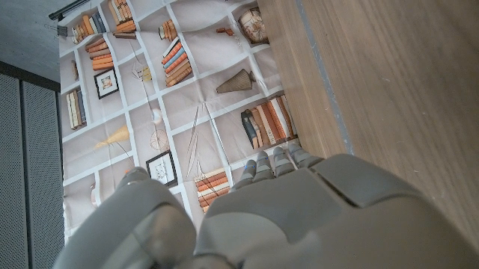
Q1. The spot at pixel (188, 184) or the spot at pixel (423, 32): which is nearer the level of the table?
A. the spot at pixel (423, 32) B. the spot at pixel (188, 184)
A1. A

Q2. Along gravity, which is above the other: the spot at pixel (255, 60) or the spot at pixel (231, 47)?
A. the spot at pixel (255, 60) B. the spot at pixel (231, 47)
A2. B

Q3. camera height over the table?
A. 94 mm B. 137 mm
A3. B

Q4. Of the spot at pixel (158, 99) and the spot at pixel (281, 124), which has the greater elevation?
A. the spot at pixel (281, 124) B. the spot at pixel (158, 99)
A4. B

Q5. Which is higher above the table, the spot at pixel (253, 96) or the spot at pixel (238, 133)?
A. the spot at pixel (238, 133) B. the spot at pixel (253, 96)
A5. A

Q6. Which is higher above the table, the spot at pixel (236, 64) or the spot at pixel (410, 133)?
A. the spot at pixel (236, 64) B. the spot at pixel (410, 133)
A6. A

